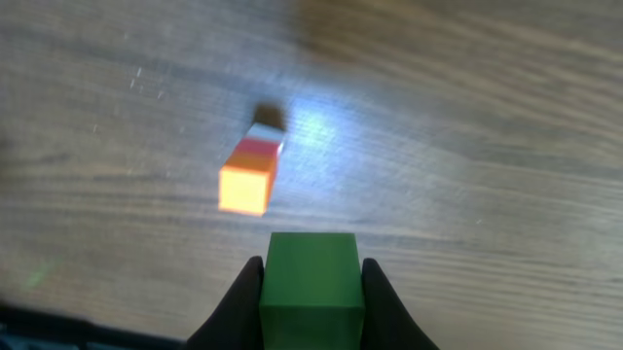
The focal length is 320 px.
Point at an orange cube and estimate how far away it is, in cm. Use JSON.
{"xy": [247, 174], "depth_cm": 17.7}
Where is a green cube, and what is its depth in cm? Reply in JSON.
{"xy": [312, 306], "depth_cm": 7.5}
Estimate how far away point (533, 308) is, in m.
0.302
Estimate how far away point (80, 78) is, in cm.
23.0
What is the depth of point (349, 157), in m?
0.245
